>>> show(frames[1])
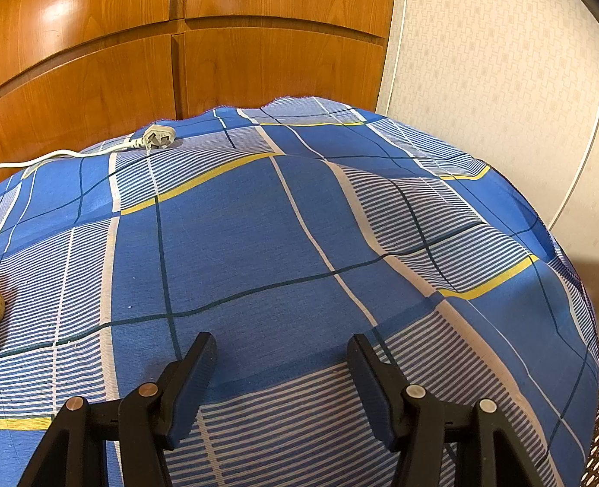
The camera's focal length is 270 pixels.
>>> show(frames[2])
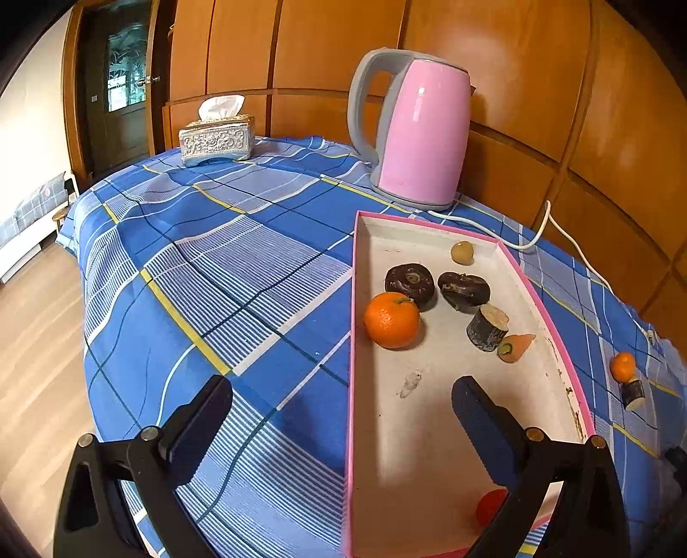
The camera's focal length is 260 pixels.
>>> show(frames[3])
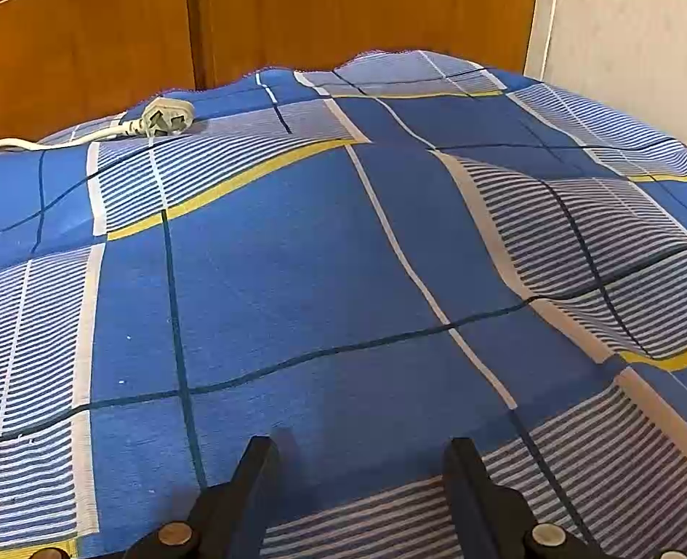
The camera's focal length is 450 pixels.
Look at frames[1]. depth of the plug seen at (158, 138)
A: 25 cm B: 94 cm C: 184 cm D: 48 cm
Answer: A
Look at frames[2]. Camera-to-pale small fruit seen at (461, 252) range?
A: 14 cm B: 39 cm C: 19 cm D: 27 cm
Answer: D
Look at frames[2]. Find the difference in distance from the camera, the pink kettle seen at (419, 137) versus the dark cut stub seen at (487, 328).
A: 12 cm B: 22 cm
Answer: A
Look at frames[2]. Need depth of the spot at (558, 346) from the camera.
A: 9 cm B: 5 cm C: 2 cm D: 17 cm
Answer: D
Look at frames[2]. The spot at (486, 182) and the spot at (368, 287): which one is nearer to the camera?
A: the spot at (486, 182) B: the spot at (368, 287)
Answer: B
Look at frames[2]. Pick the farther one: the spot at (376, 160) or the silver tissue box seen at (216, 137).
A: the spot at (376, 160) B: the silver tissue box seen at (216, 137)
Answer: B
